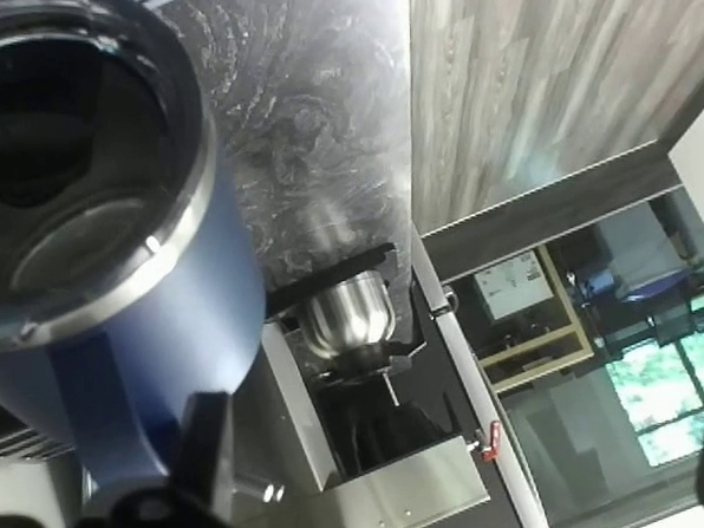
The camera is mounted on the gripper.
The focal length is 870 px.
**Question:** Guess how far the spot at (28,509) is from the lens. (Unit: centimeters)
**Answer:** approximately 106 centimeters

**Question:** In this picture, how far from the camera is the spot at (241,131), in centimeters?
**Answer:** approximately 87 centimeters

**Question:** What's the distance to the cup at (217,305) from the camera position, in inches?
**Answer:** approximately 8 inches

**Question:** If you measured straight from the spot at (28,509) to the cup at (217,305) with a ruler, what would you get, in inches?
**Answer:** approximately 38 inches

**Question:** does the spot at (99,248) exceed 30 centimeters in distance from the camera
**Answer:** no

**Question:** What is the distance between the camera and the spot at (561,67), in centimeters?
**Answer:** approximately 410 centimeters

